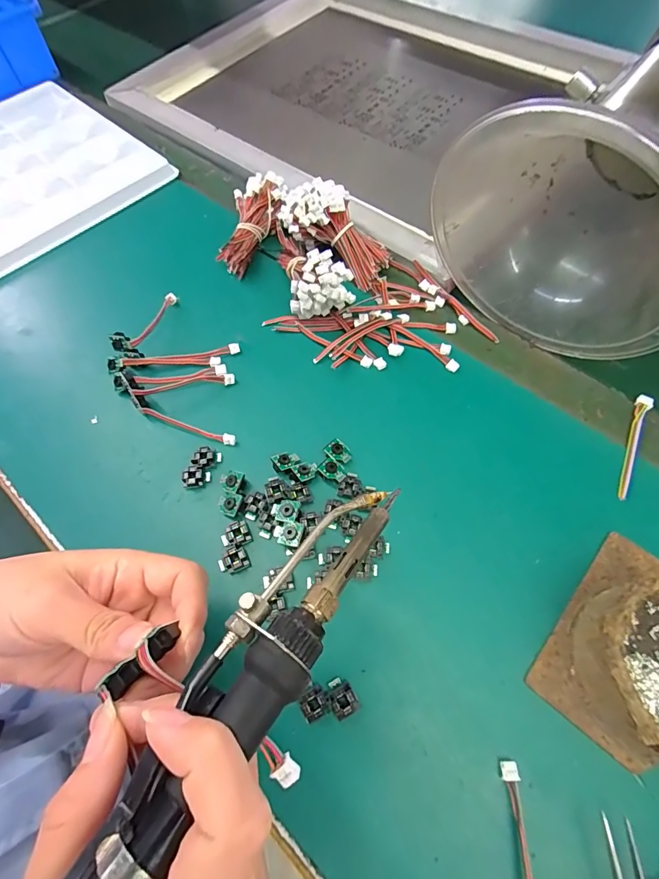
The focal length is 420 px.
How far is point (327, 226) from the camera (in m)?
0.343
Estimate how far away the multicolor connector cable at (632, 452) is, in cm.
29.0
